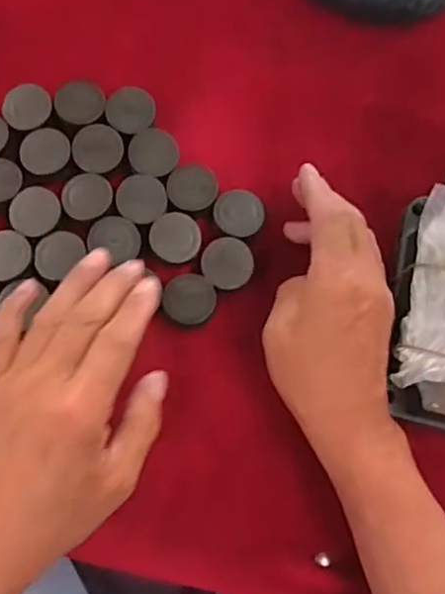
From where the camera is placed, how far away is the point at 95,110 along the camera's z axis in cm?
41.7

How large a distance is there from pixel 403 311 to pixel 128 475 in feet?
0.61

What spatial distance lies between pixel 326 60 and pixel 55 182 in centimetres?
21.0

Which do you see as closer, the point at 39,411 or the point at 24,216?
the point at 39,411

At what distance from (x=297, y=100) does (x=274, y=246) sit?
4.40 inches

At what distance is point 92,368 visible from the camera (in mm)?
307

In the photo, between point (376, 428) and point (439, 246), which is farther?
point (439, 246)

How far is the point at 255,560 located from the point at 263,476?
0.158ft

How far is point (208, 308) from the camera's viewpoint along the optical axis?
15.40 inches

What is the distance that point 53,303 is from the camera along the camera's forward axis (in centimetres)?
33.4

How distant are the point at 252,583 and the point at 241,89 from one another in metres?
0.32

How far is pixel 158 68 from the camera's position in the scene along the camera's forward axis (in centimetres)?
44.9

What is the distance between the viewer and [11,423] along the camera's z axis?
298mm

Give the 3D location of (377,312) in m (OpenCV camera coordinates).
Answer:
(0.084, 0.009, 0.351)

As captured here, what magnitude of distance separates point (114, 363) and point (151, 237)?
4.40 inches

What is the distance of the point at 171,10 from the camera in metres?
0.47

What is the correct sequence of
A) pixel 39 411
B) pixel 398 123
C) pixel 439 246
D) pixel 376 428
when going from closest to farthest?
pixel 39 411, pixel 376 428, pixel 439 246, pixel 398 123

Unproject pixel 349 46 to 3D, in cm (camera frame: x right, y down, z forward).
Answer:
(8.9, -17.7, 45.5)

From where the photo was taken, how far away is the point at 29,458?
293 mm

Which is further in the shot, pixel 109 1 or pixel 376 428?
pixel 109 1

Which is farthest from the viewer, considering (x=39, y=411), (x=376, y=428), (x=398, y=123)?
(x=398, y=123)

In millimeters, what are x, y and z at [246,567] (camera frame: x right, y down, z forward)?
(14, 159, 371)

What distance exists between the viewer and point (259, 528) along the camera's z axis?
0.38 metres
